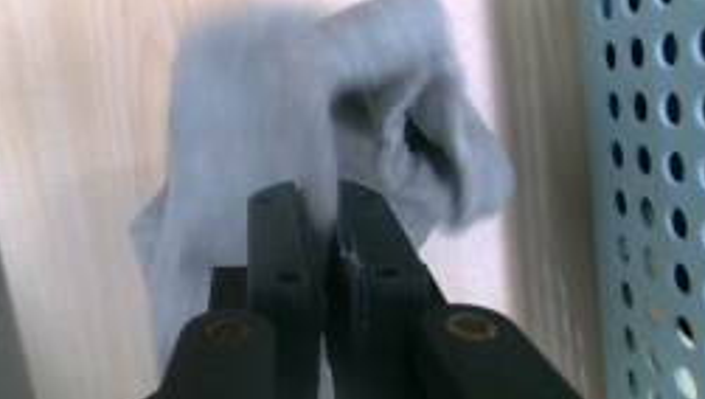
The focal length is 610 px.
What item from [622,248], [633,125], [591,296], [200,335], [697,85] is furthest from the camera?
[591,296]

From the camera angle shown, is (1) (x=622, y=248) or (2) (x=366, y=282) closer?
(2) (x=366, y=282)

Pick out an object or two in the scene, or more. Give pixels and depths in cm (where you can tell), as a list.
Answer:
- grey sock (282, 125)
- basket wall (667, 125): 17.1 cm

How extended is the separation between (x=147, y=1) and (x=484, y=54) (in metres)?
0.116

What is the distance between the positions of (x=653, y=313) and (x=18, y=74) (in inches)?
8.61

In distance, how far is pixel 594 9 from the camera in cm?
20.3

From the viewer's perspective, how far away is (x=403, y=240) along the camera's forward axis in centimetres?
9.0

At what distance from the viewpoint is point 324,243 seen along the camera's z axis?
0.097m

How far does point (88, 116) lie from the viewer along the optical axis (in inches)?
8.05

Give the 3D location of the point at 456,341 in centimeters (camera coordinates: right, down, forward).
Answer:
(1.1, 1.6, 7.1)

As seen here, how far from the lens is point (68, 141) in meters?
0.205

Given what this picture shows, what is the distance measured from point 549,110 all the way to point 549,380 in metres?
0.170

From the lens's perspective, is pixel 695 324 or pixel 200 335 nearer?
pixel 200 335

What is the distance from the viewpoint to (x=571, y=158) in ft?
0.736

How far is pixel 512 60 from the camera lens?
217mm

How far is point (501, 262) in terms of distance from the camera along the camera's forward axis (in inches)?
8.98

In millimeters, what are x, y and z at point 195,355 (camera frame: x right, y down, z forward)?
(-17, 17, 65)

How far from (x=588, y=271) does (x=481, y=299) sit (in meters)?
0.038
